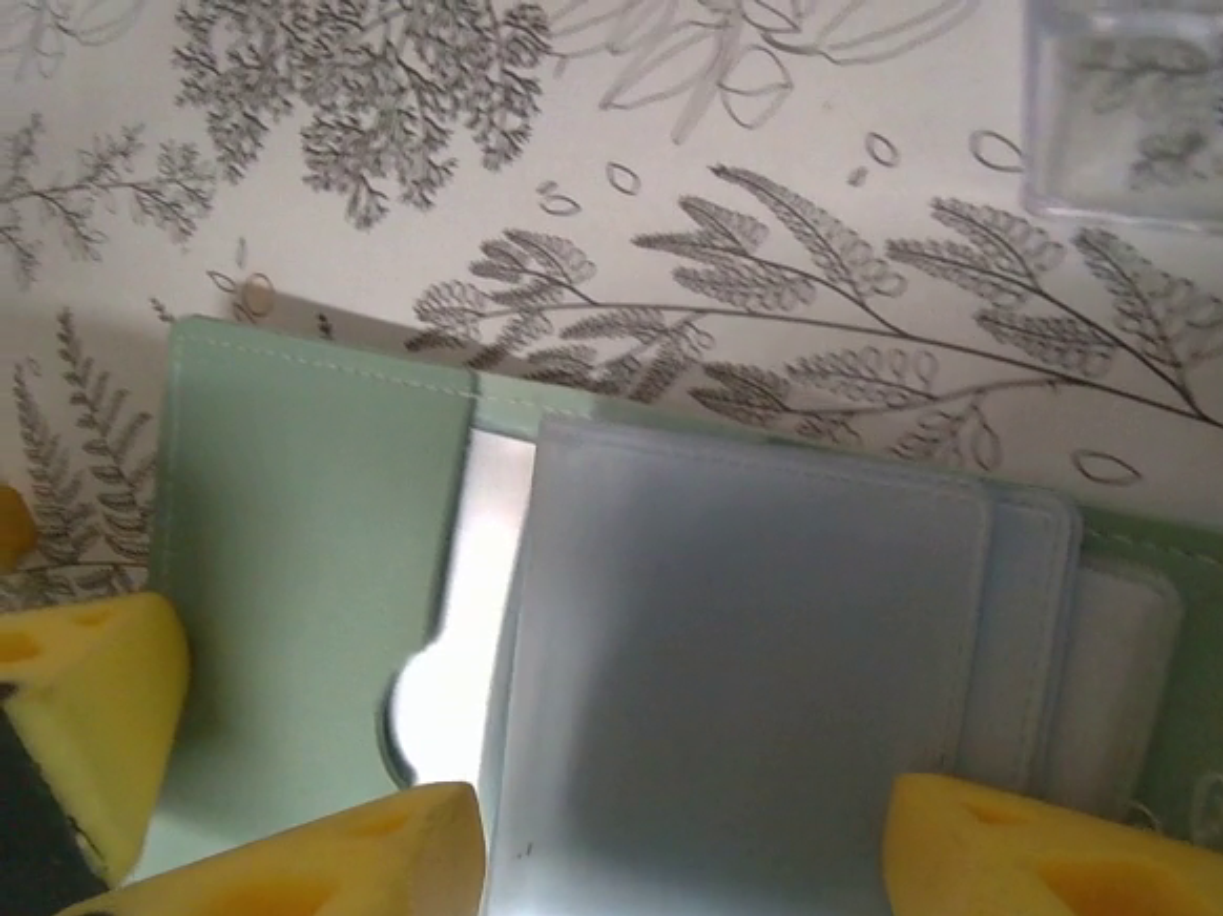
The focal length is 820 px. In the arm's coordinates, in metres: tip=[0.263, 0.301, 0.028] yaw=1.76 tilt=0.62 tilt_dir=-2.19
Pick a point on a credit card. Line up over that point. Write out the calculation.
Credit card: at (736, 673)
Going straight down, the gripper lands at: (714, 795)
Offset right in the picture ≈ 0.003 m
Offset up in the picture ≈ 0.016 m
Picture right, in the arm's axes = (cos(yaw), sin(yaw)) = (cos(1.76), sin(1.76)) = (-0.188, 0.982)
Picture up, in the arm's axes = (-sin(yaw), cos(yaw)) = (-0.982, -0.188)
Move = offset right × picture right + offset up × picture up = 0.003 × (-0.188, 0.982) + 0.016 × (-0.982, -0.188) = (-0.016, 0.000) m
New position = tip + move = (0.263, 0.301) + (-0.016, 0.000) = (0.247, 0.301) m
Distance to move = √((-0.016)² + 0.000²) = 0.016 m
Already lined up (within 0.02 m)? 0.016 < 0.02, so yes
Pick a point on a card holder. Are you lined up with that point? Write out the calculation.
Card holder: at (295, 526)
Going straight down, the gripper lands at: (714, 795)
Offset right in the picture ≈ -0.067 m
Offset up in the picture ≈ 0.033 m
Picture right, in the arm's axes = (cos(yaw), sin(yaw)) = (cos(1.76), sin(1.76)) = (-0.188, 0.982)
Picture up, in the arm's axes = (-sin(yaw), cos(yaw)) = (-0.982, -0.188)
Move = offset right × picture right + offset up × picture up = -0.067 × (-0.188, 0.982) + 0.033 × (-0.982, -0.188) = (-0.020, -0.072) m
New position = tip + move = (0.263, 0.301) + (-0.020, -0.072) = (0.243, 0.229) m
Distance to move = √((-0.020)² + (-0.072)²) = 0.075 m
Lined up (within 0.02 m)? 0.075 ≥ 0.02, so no
